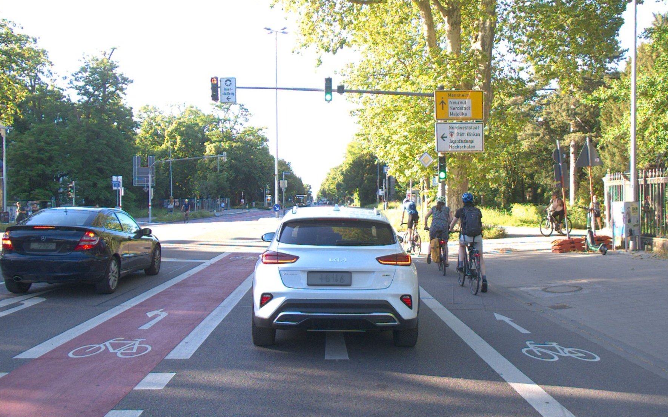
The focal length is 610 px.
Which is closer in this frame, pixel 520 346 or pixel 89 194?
pixel 520 346

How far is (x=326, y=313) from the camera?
19.6 feet

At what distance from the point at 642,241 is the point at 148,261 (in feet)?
41.2

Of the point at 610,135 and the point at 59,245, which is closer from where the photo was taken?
the point at 59,245

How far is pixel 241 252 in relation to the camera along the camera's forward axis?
61.5 ft

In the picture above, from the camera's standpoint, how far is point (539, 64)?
21443mm

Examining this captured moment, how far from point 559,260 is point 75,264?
1096cm

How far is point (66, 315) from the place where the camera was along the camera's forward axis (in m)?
8.39

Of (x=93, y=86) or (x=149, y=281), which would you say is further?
(x=93, y=86)

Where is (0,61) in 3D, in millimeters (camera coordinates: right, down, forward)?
(-11339, -4765, 20903)

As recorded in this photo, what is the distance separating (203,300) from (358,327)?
14.4 ft

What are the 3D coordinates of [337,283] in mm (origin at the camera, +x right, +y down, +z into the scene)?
(38, 701, 6008)

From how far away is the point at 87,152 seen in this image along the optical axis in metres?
63.4

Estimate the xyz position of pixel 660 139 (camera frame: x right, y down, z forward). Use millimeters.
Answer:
(8819, -1770, 16244)

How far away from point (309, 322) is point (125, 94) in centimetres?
6749

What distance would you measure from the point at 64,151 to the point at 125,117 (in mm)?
7371

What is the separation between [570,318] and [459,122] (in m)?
18.4

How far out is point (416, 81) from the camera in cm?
2270

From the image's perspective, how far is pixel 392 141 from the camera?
80.7 ft

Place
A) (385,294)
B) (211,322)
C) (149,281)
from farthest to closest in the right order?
(149,281) → (211,322) → (385,294)

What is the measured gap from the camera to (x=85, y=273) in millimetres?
9656

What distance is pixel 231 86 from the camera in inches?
890

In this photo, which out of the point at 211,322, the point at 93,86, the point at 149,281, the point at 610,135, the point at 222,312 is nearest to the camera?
the point at 211,322
